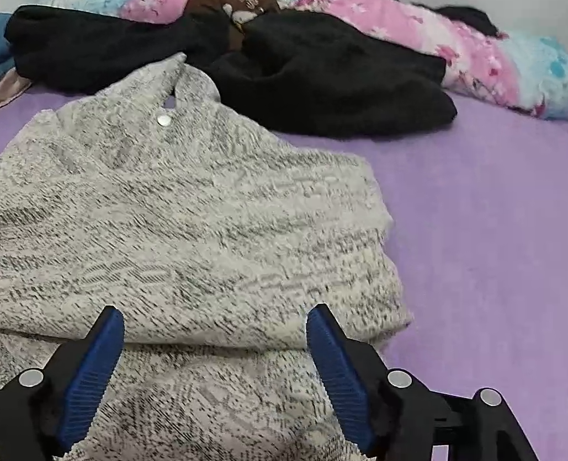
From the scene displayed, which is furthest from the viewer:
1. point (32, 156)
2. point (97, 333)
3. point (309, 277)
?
point (32, 156)

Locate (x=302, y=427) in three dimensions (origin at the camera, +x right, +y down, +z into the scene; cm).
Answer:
(1.5, 10.9, 17.0)

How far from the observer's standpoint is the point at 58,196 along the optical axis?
271mm

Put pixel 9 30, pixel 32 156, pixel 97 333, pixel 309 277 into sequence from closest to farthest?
1. pixel 97 333
2. pixel 309 277
3. pixel 32 156
4. pixel 9 30

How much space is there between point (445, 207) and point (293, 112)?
26.3 cm

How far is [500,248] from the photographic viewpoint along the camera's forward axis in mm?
372

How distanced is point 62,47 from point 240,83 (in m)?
0.393

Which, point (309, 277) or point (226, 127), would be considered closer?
point (309, 277)

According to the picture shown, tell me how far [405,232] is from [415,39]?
0.694 meters

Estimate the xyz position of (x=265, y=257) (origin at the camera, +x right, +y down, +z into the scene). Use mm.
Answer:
(-13, 20, 248)

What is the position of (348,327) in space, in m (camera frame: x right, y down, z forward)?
(0.042, 0.059, 0.206)

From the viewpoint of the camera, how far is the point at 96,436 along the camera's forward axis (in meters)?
0.153

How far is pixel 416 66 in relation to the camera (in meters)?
0.687

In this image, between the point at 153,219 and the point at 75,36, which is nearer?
the point at 153,219

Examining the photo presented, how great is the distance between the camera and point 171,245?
250 millimetres

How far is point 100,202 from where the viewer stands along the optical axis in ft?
0.899

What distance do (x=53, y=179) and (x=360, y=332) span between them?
1.019 ft

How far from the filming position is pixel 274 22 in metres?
0.621

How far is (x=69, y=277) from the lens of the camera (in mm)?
216

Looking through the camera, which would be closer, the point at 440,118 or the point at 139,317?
the point at 139,317

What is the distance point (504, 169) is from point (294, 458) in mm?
582

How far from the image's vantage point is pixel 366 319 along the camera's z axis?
0.212 m

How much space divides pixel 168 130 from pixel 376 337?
318mm
